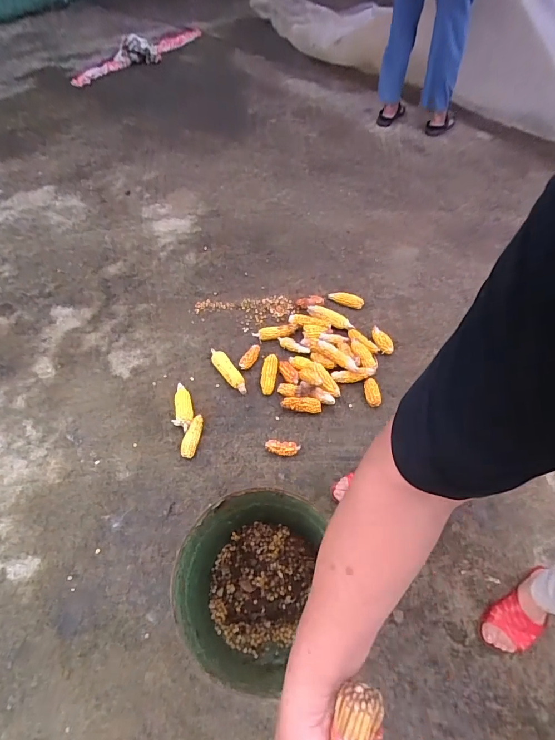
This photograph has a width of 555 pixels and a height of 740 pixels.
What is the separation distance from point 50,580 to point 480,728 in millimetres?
964

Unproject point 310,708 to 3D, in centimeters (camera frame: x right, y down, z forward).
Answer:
(2.6, 26.8, 30.5)

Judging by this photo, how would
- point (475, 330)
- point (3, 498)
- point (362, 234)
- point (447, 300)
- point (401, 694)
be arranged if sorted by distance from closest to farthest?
1. point (475, 330)
2. point (401, 694)
3. point (3, 498)
4. point (447, 300)
5. point (362, 234)

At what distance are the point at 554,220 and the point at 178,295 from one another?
128.7 cm

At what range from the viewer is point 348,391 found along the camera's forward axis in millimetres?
1213

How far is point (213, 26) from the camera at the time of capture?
1.692m

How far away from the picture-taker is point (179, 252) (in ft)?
4.831

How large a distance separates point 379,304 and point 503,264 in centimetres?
118.9

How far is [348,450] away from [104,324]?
2.953ft

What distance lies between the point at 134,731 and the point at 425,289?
4.762ft

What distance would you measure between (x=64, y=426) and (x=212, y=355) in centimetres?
47.5

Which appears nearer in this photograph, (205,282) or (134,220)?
(205,282)

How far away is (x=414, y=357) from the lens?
1.253 meters

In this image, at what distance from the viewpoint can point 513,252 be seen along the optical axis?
0.225 meters

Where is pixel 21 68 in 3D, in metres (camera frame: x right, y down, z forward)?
(-1.379, -1.628, 2.072)

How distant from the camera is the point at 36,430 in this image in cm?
109.8

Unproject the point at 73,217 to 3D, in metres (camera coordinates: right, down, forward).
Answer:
(-0.806, -0.604, 1.519)

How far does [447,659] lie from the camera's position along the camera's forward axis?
819 millimetres

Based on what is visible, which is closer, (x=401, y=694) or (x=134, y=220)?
(x=401, y=694)

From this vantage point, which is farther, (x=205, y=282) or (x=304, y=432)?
(x=205, y=282)

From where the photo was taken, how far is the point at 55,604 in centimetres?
86.8

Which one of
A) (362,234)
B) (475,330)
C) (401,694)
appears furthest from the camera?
(362,234)

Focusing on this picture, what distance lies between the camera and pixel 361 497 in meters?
0.311
